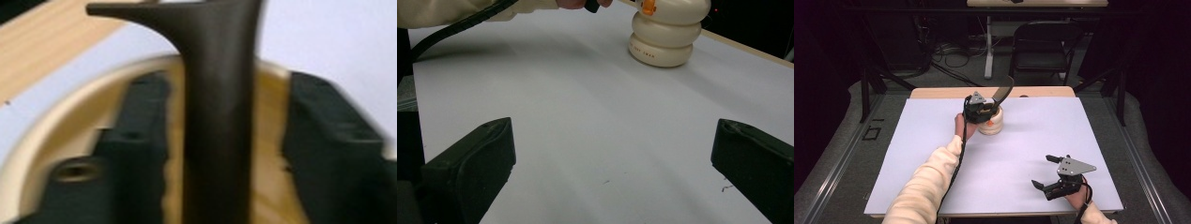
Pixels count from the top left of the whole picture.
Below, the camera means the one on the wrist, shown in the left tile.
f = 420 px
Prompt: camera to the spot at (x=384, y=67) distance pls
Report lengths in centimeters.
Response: 26.4 centimeters.

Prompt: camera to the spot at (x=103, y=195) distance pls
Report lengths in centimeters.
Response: 6.8 centimeters.

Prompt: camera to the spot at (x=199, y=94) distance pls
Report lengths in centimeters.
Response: 10.0 centimeters.

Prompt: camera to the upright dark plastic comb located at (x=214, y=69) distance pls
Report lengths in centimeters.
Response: 9.9 centimeters.

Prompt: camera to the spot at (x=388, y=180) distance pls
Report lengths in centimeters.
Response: 7.3 centimeters.

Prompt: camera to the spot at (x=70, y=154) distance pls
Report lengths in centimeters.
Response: 11.4 centimeters.

